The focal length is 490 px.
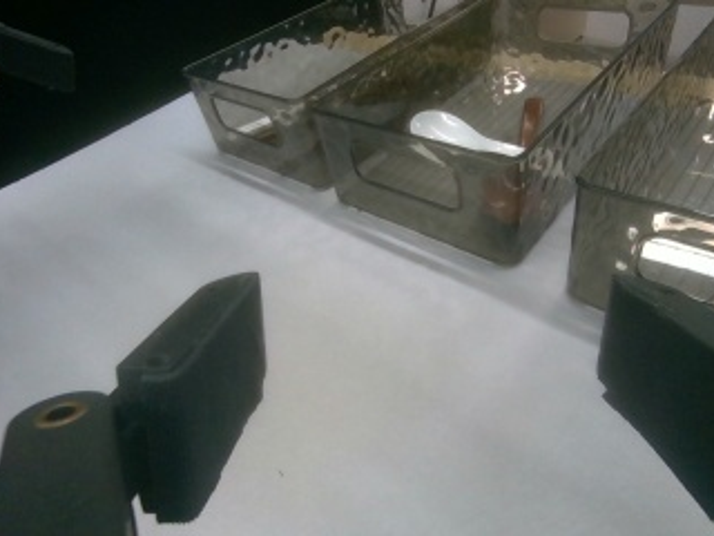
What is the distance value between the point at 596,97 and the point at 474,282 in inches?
5.25

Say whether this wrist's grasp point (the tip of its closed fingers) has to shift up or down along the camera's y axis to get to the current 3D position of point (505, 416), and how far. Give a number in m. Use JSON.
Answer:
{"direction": "down", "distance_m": 0.062}

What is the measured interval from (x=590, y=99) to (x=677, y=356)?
0.24 metres

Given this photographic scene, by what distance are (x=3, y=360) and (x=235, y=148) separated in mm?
234

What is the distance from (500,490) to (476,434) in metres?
0.03

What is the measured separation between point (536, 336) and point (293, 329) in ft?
0.45

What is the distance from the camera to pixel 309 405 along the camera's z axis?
249 millimetres

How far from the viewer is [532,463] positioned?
0.20 m

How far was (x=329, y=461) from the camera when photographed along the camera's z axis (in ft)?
0.74

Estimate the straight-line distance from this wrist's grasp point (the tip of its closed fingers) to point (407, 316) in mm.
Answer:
167

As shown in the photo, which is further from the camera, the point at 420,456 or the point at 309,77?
the point at 309,77

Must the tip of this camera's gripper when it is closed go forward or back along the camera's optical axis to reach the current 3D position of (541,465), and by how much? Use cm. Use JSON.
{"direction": "forward", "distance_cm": 9.0}

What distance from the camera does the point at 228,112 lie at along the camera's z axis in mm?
417

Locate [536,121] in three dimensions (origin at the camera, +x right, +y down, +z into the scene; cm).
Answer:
(14.5, -11.8, 38.1)

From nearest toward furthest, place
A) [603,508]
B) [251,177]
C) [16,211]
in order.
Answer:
[603,508], [251,177], [16,211]

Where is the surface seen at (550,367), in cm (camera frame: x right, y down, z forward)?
(9.6, 4.9, 23.4)

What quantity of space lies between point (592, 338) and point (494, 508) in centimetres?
10.1

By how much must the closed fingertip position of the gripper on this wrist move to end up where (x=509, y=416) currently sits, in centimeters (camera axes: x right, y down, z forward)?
(5.5, 6.2, 10.9)

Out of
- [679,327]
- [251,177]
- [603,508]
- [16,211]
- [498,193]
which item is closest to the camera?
[679,327]

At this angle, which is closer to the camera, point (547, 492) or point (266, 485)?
point (547, 492)

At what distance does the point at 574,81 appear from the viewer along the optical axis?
429mm

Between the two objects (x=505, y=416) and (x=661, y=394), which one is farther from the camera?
(x=505, y=416)

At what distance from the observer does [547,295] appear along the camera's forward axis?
0.27 meters

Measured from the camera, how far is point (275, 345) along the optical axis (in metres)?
0.28

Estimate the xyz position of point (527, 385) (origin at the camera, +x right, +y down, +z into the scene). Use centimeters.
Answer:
(8.3, 5.7, 23.0)

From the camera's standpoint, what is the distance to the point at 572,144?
279 mm

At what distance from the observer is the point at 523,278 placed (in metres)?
0.28
